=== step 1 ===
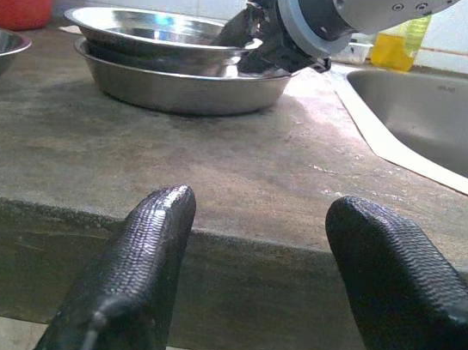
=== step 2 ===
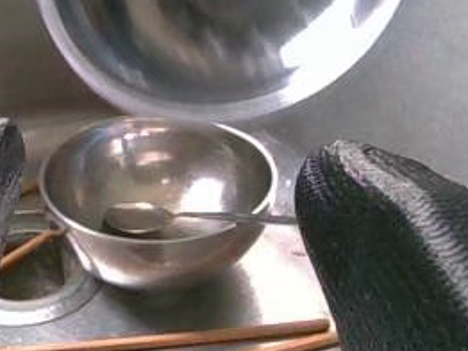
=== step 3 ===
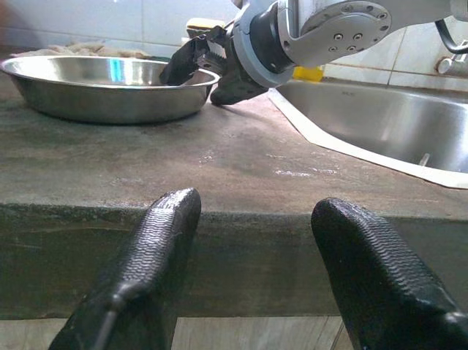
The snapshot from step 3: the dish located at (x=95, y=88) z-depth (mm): 194
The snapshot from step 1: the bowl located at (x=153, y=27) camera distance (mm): 332
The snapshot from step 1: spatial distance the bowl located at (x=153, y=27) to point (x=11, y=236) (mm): 249
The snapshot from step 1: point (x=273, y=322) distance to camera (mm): 152
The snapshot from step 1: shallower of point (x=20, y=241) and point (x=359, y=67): point (x=20, y=241)
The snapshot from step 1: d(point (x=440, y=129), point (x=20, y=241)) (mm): 640
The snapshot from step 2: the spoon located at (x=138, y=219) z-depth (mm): 475
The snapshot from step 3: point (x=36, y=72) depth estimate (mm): 271
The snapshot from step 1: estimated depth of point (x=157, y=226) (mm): 75
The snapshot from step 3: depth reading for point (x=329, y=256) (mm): 92
